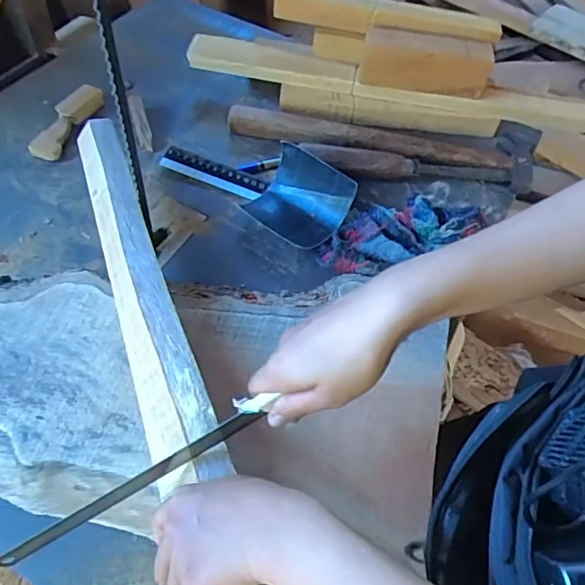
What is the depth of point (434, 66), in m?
0.635
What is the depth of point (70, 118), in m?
0.625
